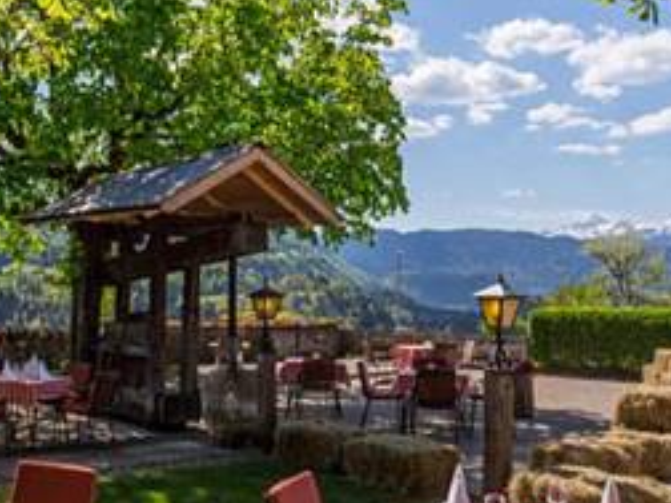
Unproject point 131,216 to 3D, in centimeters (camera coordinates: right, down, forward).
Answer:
(-289, -49, 1207)

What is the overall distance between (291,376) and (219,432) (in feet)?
10.3

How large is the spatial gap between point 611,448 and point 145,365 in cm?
692

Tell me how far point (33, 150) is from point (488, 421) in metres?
9.90

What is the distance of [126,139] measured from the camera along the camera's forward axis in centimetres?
1584

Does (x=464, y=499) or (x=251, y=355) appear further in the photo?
(x=251, y=355)

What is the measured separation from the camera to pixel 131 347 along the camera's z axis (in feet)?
44.5

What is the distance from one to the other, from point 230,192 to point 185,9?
5464 mm

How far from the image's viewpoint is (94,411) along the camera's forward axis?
11209 mm

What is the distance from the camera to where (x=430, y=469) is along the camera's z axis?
8.81 meters

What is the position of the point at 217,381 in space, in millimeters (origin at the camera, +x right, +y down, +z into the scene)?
(-1881, 2053, 13445)

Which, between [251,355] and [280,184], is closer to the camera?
[280,184]

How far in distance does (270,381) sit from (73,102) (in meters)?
6.52

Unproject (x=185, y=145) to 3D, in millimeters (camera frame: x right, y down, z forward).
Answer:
(-2813, -1955, 16046)

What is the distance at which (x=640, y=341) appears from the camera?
2346cm

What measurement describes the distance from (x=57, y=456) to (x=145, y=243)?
416 centimetres

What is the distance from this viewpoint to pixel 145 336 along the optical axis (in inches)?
536

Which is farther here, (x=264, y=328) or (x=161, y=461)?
(x=264, y=328)

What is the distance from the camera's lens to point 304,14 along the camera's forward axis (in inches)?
696

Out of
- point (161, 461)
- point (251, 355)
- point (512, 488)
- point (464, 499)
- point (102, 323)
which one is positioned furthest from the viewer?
point (251, 355)

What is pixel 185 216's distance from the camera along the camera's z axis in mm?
12595

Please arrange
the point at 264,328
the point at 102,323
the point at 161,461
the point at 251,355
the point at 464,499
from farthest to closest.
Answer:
1. the point at 251,355
2. the point at 102,323
3. the point at 264,328
4. the point at 161,461
5. the point at 464,499

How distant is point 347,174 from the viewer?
666 inches
